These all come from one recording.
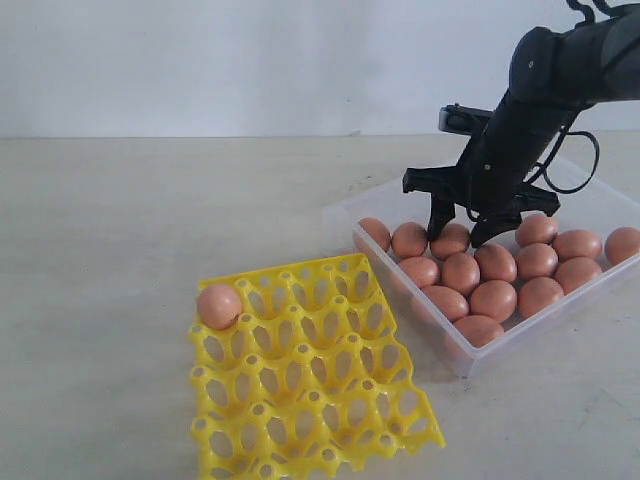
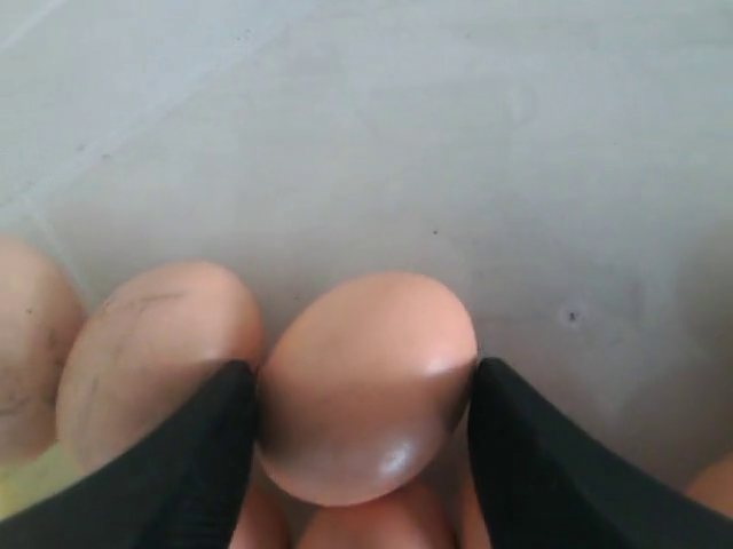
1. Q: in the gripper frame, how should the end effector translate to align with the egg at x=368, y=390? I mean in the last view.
Right by 0.0 in and up by 0.4 in.
